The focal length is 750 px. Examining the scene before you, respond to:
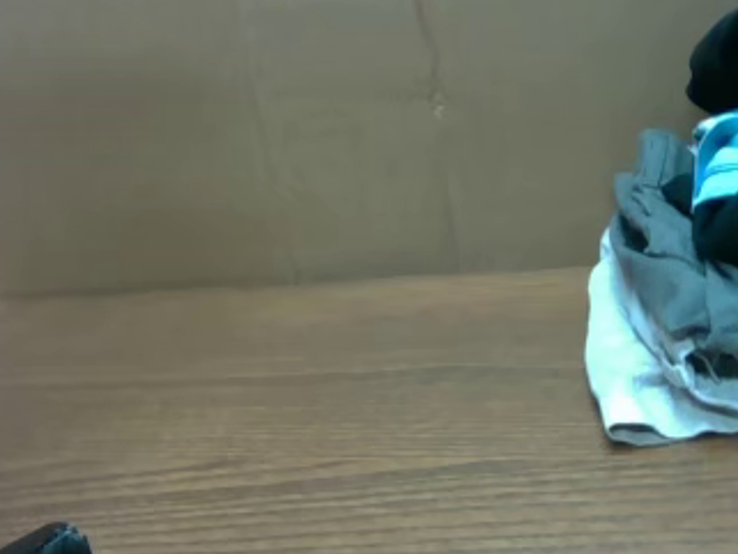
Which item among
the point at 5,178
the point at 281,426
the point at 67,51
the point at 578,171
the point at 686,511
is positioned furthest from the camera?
the point at 5,178

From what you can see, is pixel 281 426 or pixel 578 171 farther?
pixel 578 171

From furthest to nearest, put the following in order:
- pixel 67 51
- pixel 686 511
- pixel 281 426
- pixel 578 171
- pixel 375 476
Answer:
pixel 67 51
pixel 578 171
pixel 281 426
pixel 375 476
pixel 686 511

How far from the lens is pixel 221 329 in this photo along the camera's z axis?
2.045 feet

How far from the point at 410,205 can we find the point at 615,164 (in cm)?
17.6

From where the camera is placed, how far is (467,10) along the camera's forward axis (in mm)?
572

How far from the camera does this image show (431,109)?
61.0 centimetres

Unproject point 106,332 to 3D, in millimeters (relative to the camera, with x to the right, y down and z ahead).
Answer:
(-220, 47, 658)

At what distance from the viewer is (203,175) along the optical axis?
26.53 inches

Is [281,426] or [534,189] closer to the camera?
[281,426]

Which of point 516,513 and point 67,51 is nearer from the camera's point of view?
point 516,513

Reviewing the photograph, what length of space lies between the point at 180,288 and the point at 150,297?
0.091 ft

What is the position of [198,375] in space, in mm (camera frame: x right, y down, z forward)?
(-121, 72, 553)

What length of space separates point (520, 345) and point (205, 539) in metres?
0.243

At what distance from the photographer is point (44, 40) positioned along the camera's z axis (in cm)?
64.9

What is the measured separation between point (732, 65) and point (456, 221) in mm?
261

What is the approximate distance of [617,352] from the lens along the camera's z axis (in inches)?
17.70

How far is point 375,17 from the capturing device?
0.588 meters

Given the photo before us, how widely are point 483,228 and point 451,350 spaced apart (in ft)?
0.519

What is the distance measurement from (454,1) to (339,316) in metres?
0.261

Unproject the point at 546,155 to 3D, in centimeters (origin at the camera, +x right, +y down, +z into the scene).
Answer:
(14.7, -10.0, 60.7)

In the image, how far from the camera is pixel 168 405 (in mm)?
522

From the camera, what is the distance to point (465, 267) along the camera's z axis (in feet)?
2.177
